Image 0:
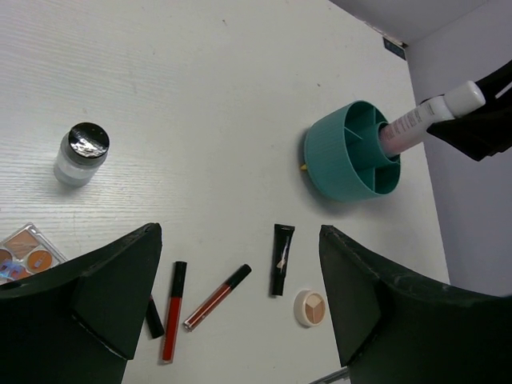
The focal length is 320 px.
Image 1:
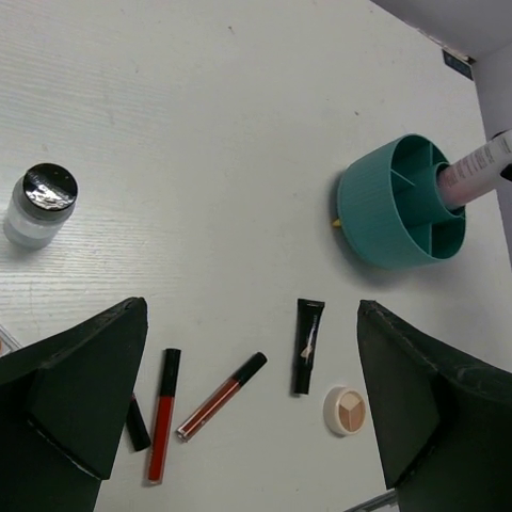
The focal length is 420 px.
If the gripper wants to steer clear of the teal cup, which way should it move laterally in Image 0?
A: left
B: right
A

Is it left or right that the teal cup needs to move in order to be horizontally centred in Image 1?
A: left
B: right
A

